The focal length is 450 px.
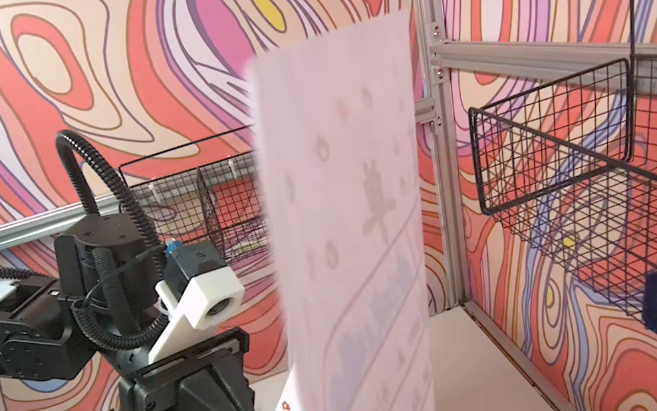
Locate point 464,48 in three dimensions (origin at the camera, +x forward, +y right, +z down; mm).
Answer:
(675, 201, -211)

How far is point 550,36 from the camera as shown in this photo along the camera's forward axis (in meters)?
0.54

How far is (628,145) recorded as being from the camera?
1.317 feet

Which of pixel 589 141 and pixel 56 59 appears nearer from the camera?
pixel 589 141

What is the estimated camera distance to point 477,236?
84.4 centimetres

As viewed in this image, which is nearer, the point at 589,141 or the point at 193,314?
the point at 193,314

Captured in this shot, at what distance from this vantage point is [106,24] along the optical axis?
70.0 centimetres

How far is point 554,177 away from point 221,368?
47.4 cm

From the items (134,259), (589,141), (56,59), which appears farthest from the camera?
(56,59)

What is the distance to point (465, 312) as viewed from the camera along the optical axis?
879 millimetres

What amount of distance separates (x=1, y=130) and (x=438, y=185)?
721 mm

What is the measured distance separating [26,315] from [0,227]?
0.46 metres

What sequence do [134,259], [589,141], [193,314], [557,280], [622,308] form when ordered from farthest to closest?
[557,280], [589,141], [622,308], [134,259], [193,314]

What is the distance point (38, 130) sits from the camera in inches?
28.31

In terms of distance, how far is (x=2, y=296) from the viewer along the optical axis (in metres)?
0.39

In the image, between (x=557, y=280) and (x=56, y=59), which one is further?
(x=56, y=59)

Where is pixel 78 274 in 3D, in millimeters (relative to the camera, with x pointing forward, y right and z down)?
(350, -190, 51)

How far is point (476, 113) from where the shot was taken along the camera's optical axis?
0.36 m

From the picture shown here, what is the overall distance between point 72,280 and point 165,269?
100 millimetres

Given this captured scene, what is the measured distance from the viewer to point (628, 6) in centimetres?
43.1

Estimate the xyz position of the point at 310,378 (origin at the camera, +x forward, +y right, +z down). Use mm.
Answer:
(67, -3, 25)

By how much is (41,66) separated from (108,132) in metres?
0.12

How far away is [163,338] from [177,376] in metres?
0.03
